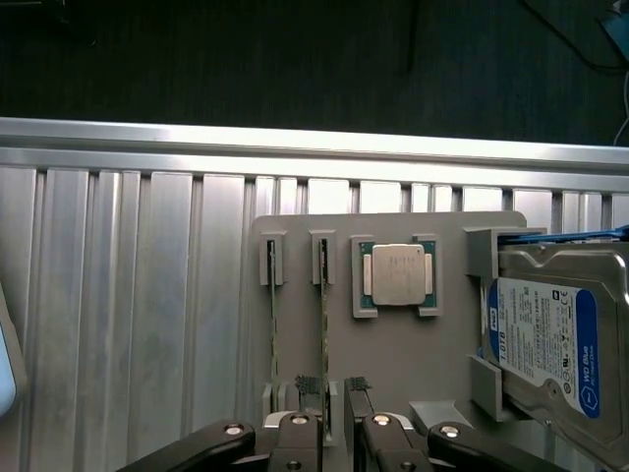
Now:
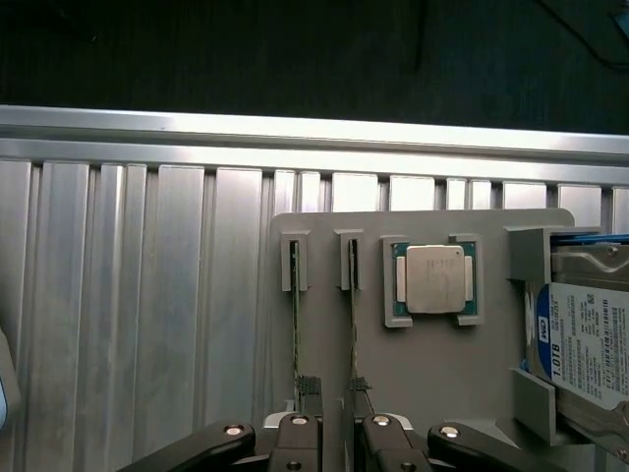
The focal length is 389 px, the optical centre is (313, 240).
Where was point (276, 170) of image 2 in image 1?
[257, 176]
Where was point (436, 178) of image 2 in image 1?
[402, 183]
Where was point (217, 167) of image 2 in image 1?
[204, 174]
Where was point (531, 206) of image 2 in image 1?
[488, 209]
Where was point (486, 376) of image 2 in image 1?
[446, 362]
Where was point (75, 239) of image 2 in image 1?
[75, 239]
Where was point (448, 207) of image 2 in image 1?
[413, 210]
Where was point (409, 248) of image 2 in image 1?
[374, 247]
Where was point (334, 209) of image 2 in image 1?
[309, 212]
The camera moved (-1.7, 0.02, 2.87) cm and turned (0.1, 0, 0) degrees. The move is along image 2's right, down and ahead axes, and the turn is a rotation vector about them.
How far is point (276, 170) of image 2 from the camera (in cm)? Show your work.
Match in image 1: (257, 176)
Lens distortion: small
Without the rotation = (257, 176) rotated by (-0.1, 0, 0) degrees = (257, 177)
Shift in x = 257 - 276 = -19 px
Pixels from centre = 257 - 313 = -56 px
Depth = (focal length * move right - pixels from centre * move ahead) / shift = (389 * (-1.7) - (-56) * 2.87) / (-19) = (-661.3 - (-160.72)) / (-19) = -500.58 / (-19) = 26.3 cm
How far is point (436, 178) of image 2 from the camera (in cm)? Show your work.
Match in image 1: (402, 183)
Lens distortion: small
Without the rotation = (402, 183) rotated by (-0.1, 0, 0) degrees = (402, 184)
Shift in x = 402 - 436 = -34 px
Pixels from centre = 402 - 313 = 89 px
Depth = (focal length * move right - pixels from centre * move ahead) / shift = (389 * (-1.7) - 89 * 2.87) / (-34) = (-661.3 - 255.43) / (-34) = -916.73 / (-34) = 27.0 cm
